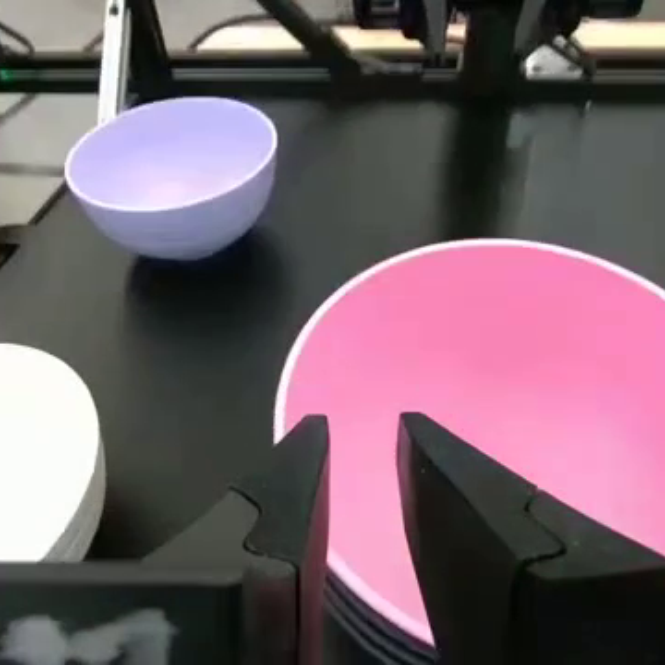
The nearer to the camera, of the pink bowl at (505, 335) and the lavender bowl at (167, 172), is the pink bowl.
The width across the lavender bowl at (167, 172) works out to 0.139 metres.
